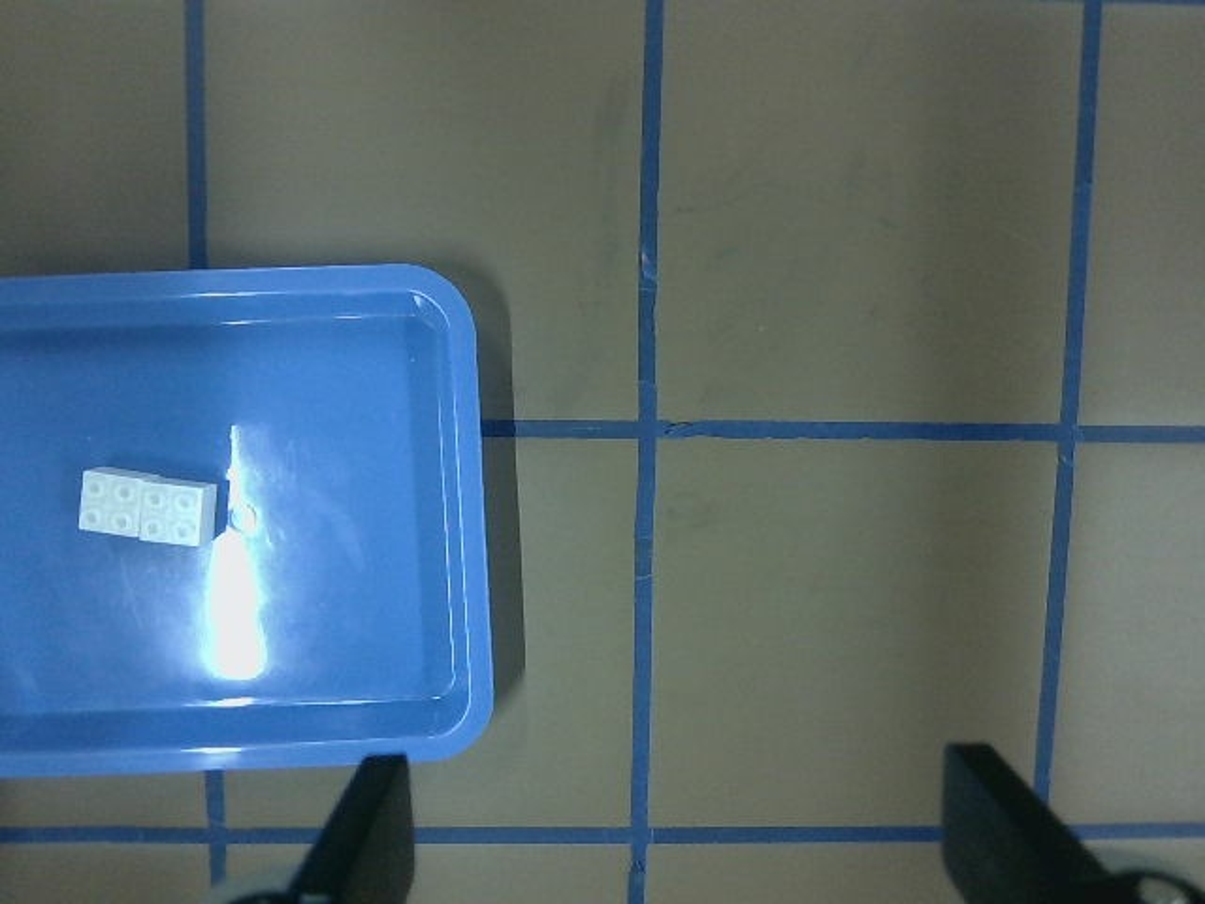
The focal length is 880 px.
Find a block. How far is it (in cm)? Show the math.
Position in the image: (177, 507)
Edges: (174, 542), (181, 481)
Size in pixels = sqrt((181 - 174)^2 + (542 - 481)^2) = 61 px
True size ≈ 3.4 cm
Depth = focal length * true size / size in pixels = 880 * 3.4 / 61 = 49.0 cm
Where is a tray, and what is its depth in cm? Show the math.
Position in the image: (315, 635)
Edges: (230, 272), (247, 767)
Size in pixels = sqrt((247 - 230)^2 + (767 - 272)^2) = 495 px
True size ≈ 26.6 cm
Depth = focal length * true size / size in pixels = 880 * 26.6 / 495 = 47.3 cm
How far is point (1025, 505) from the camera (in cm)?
50.1
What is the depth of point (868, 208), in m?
0.482
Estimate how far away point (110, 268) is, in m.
0.478
